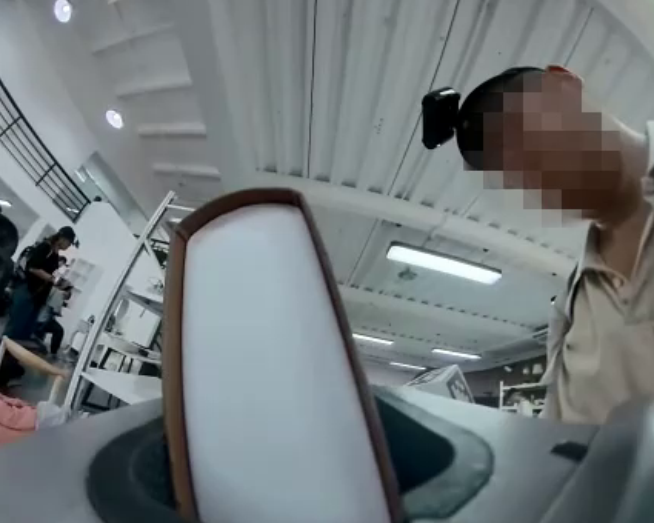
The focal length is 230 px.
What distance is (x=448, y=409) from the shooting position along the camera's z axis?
7.5cm

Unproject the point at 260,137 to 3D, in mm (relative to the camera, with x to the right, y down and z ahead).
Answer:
(-512, -1012, 1707)

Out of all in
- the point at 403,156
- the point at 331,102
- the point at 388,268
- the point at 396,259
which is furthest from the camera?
the point at 388,268

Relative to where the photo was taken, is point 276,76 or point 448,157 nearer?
point 276,76

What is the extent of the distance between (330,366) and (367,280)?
3.337m

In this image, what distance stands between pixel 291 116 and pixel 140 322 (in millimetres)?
4161

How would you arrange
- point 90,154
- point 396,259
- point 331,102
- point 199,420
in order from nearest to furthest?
point 199,420 < point 331,102 < point 396,259 < point 90,154

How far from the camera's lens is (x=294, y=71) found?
1240mm

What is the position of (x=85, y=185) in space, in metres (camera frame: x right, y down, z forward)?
(-5.961, -2.036, 3.869)

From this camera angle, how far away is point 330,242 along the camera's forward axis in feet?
9.024

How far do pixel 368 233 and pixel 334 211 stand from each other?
44.9 centimetres

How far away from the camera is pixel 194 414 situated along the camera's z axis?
0.063m

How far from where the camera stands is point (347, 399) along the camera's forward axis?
7.1cm

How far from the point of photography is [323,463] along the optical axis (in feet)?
0.191

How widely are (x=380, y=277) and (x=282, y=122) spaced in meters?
2.326

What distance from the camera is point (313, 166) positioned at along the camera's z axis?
1.899 m

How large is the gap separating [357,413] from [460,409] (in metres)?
0.041

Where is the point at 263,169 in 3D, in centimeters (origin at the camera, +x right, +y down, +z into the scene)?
(-56.1, -84.7, 199.9)

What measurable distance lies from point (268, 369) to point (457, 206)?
225.7cm

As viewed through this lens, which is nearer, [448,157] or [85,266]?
[448,157]

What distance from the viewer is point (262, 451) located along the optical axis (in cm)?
5.9

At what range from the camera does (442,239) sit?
7.022ft

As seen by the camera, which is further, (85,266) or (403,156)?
(85,266)
